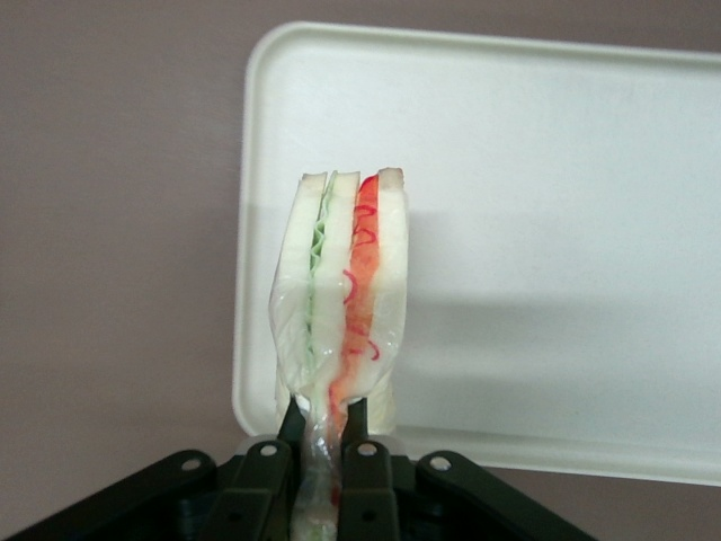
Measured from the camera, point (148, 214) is 282 millimeters away.
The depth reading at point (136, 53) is 268 millimeters.
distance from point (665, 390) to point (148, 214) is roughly 360 millimeters
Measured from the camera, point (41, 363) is 296 millimeters away.
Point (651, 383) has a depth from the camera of 289 millimeters.
